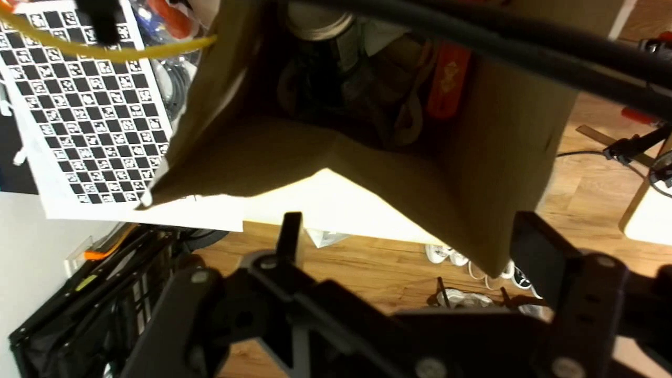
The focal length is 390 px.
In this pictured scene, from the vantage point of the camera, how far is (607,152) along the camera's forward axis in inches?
26.70

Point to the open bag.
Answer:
[493, 132]

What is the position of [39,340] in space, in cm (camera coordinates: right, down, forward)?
(-71.3, 35.9, 91.9)

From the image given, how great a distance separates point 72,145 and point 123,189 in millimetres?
90

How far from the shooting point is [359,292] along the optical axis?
1.844 m

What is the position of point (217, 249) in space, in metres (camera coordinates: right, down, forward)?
(-0.581, 0.286, 1.838)

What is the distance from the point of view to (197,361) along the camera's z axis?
0.081 metres

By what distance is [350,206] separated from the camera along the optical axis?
0.650 metres

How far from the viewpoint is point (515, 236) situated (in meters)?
0.159

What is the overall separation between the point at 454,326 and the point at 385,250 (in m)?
1.646

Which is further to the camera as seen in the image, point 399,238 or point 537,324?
point 399,238

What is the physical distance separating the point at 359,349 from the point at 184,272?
58 millimetres

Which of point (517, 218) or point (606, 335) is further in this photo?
point (517, 218)

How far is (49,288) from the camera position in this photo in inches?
38.83

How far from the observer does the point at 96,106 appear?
523 millimetres

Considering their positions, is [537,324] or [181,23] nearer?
[537,324]

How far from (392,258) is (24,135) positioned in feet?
4.669

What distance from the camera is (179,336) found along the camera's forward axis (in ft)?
0.282
